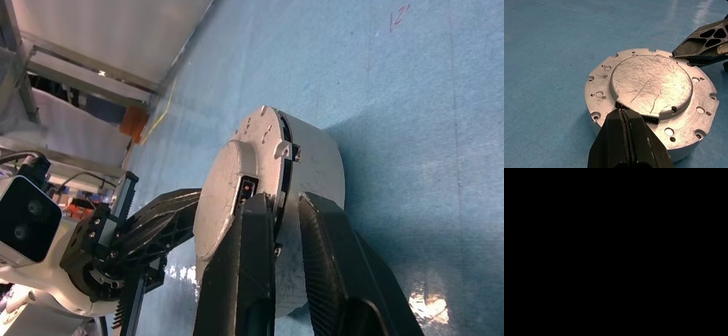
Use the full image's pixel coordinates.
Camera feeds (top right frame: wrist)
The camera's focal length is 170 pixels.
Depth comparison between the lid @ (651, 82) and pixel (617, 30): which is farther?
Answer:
Pixel (617, 30)
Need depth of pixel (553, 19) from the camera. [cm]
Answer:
Approximately 30.7 centimeters
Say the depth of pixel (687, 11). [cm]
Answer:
Approximately 35.7 centimeters
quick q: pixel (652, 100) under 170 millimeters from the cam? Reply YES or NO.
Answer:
YES
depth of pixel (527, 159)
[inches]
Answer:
Approximately 4.9 inches
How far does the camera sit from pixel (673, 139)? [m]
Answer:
Approximately 0.100 meters
